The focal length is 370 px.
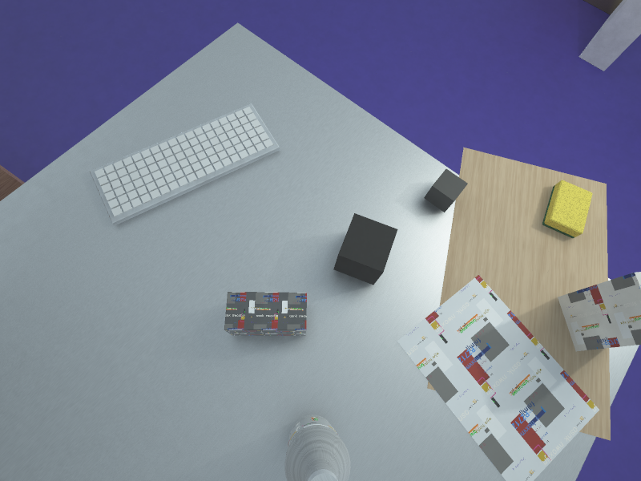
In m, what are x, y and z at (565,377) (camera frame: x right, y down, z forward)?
(0.434, 0.242, 0.656)

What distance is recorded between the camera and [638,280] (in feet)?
1.778

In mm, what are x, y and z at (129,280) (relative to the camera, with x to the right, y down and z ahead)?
(-349, 74, 675)

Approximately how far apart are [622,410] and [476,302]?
4.428 feet

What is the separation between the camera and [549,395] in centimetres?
64.3

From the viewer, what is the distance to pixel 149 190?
2.371ft

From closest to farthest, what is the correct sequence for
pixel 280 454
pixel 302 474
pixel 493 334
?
pixel 302 474, pixel 280 454, pixel 493 334

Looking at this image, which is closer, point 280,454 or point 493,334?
point 280,454

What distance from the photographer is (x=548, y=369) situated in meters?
0.659

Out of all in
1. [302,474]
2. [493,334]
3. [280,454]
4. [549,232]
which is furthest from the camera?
[549,232]

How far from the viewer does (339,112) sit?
83.5 centimetres

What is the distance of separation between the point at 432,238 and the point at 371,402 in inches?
12.98

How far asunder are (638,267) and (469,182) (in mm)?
1511

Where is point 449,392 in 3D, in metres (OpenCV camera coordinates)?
(0.221, 0.261, 0.636)

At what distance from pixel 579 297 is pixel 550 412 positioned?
0.204 meters

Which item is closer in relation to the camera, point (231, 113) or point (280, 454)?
point (280, 454)

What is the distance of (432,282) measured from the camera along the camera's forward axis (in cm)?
70.5

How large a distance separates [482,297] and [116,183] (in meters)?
0.739

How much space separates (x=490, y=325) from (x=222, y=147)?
2.067ft

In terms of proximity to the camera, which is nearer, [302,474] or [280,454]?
[302,474]

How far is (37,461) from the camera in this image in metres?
0.570

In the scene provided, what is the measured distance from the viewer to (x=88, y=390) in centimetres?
60.8

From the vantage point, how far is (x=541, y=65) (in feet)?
7.015
